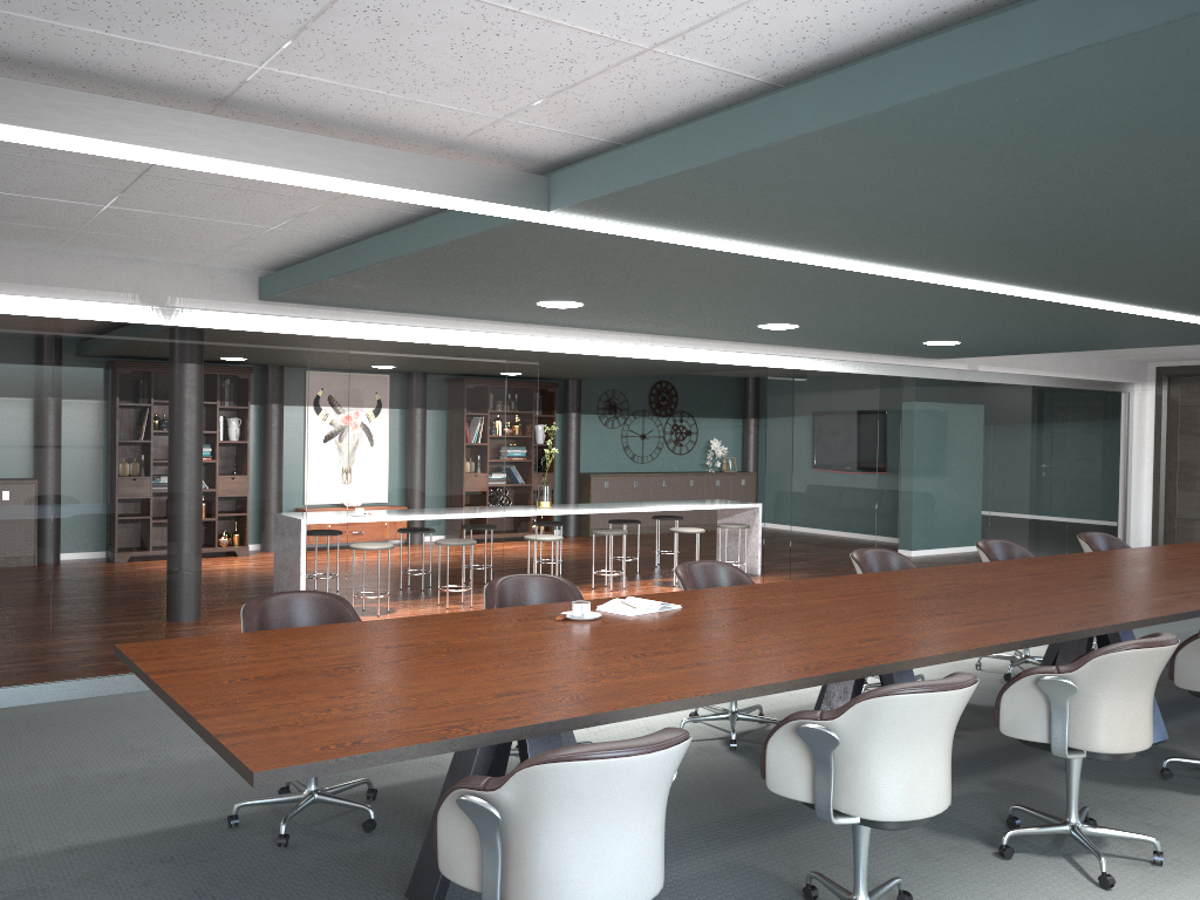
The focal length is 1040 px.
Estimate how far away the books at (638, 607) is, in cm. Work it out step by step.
Endpoints: (597, 606), (681, 606)
Actual size: about 31.6 cm
Size in the image = 681 - 597 = 84 px
Depth = focal length * actual size / size in the image = 1040 * 31.6 / 84 = 391.2 cm
